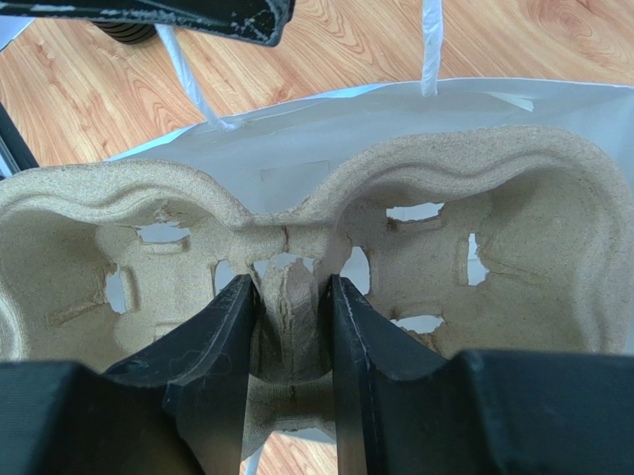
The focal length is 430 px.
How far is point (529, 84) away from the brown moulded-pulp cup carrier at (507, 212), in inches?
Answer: approximately 13.2 inches
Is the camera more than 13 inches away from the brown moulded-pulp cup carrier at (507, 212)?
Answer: no
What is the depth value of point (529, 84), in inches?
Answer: approximately 16.6 inches
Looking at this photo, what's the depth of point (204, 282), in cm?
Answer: approximately 15.4 centimetres
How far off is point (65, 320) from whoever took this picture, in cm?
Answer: approximately 14.4 centimetres
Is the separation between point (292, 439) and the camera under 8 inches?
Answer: no
